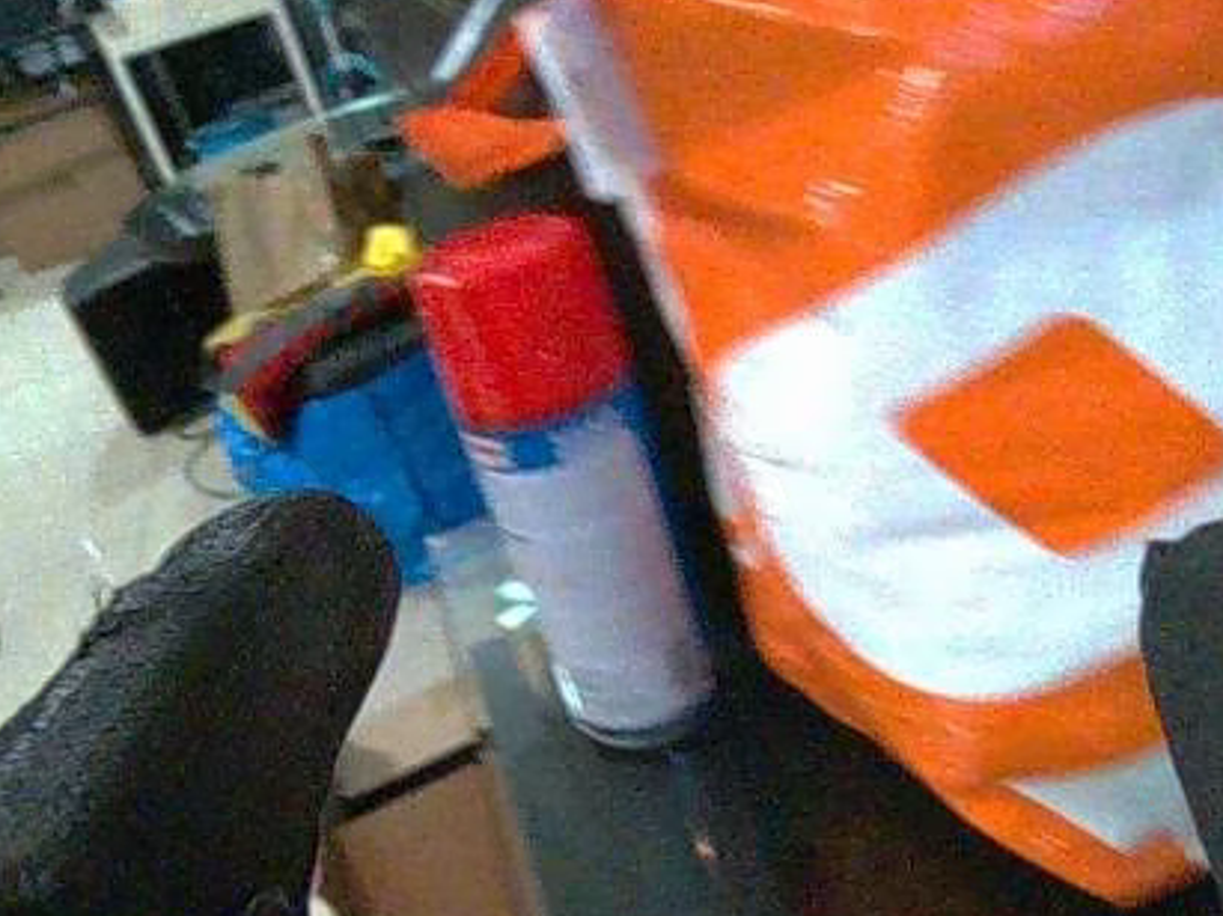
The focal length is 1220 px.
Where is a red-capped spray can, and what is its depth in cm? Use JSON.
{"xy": [575, 498], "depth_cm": 39.0}
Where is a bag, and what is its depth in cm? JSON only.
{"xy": [1111, 301], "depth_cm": 25.2}
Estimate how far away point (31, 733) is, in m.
0.066
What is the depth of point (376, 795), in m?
0.877
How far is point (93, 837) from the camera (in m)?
0.061
